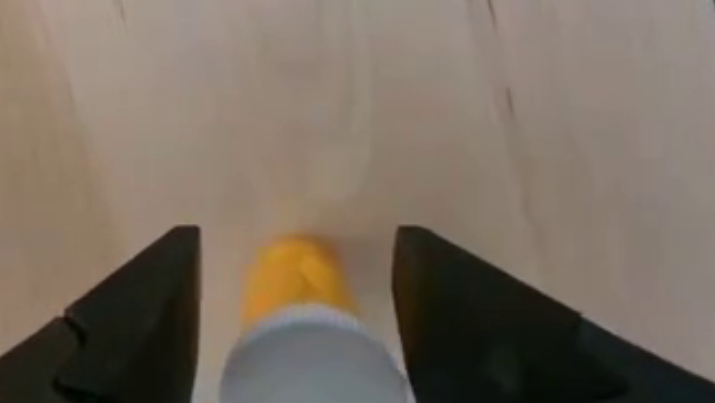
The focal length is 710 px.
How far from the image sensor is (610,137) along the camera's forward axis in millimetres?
177

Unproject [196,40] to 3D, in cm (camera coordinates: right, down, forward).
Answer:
(-3.7, -3.7, 16.0)

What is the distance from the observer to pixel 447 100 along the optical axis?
170 mm

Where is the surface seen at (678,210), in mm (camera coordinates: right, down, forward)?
(74, 1, 182)

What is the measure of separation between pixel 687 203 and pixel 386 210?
2.80 inches

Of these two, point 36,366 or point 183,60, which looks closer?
point 36,366

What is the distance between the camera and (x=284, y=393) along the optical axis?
3.97 inches

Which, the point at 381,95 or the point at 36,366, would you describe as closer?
the point at 36,366

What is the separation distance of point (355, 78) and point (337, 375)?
0.272 ft

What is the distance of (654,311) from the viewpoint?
18.5cm

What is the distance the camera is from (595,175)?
0.583 ft

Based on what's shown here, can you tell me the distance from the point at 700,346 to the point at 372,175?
89 mm

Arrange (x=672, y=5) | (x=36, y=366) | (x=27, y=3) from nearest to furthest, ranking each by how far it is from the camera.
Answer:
1. (x=36, y=366)
2. (x=27, y=3)
3. (x=672, y=5)

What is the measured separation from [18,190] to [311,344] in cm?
9.5

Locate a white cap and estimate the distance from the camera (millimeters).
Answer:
[309, 395], 101 millimeters

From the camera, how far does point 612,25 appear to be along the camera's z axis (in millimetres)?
173

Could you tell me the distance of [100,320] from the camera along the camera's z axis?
7.1 cm

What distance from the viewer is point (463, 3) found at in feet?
0.548
